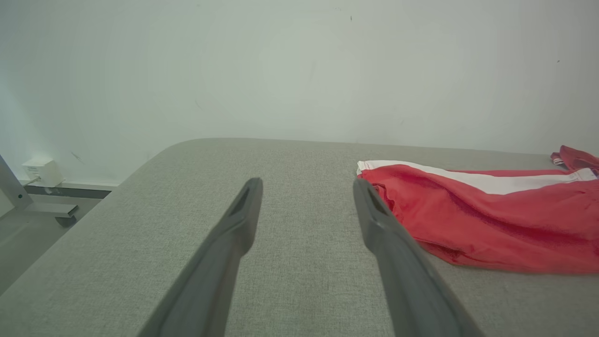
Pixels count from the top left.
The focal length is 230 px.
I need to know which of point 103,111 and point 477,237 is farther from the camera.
Point 103,111
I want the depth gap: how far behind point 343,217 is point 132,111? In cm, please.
~37.9 centimeters
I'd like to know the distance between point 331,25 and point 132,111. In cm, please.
~62.2 centimeters
